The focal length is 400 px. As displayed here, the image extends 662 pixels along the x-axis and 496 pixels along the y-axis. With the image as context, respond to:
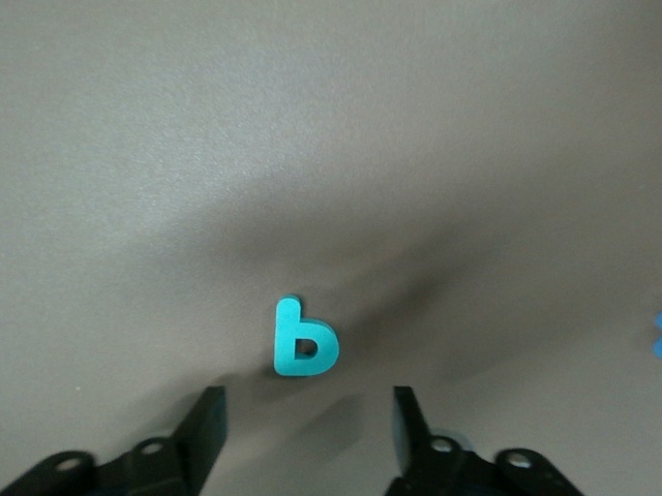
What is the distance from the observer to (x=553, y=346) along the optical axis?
179mm

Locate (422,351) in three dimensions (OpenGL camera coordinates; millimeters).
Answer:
(38, -43, -172)

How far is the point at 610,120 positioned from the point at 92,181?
0.691 ft

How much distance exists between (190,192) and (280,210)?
0.114 ft

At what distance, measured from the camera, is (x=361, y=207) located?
0.529 ft

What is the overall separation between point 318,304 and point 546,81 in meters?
0.13

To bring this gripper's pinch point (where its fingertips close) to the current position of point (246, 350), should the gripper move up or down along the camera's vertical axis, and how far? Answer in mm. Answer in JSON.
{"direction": "up", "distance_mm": 22}

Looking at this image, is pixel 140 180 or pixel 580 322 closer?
pixel 140 180

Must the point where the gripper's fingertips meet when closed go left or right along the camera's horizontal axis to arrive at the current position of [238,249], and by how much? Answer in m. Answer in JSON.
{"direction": "left", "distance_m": 0.027}

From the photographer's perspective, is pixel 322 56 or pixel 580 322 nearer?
pixel 322 56

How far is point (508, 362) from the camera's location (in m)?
0.18

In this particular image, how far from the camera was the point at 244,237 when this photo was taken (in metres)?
0.16

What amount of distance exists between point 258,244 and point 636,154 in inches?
6.53

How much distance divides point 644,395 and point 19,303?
273 millimetres

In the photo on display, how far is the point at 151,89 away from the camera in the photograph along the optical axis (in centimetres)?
14.7

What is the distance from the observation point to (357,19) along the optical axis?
5.98 inches

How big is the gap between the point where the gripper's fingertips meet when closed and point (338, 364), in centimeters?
2.0

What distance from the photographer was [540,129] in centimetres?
16.5

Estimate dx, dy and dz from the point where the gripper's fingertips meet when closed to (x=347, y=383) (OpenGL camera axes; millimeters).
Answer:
(16, 6, -6)

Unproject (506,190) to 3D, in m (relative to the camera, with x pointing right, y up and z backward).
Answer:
(0.072, 0.026, -0.167)

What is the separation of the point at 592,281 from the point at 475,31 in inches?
4.65

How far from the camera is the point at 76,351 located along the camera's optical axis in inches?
6.13

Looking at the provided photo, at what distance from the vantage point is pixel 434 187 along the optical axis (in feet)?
0.54

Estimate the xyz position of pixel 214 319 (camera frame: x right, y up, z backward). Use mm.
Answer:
(-48, -27, -160)
